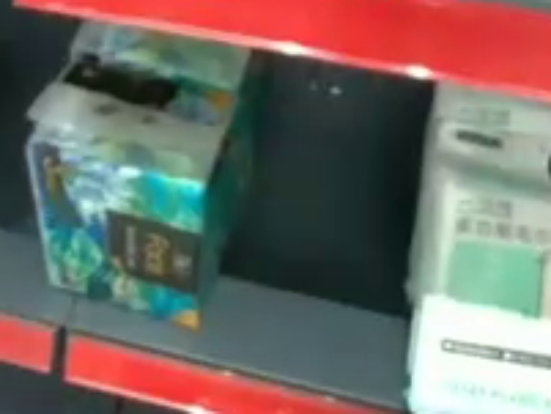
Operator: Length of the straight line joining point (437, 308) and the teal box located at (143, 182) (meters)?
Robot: 0.251m.
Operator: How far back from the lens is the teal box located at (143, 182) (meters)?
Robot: 0.592m.
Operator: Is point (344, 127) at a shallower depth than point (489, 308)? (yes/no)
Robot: No.
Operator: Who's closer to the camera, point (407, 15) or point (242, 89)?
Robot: Point (407, 15).
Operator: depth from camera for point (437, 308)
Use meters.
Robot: 0.699m.
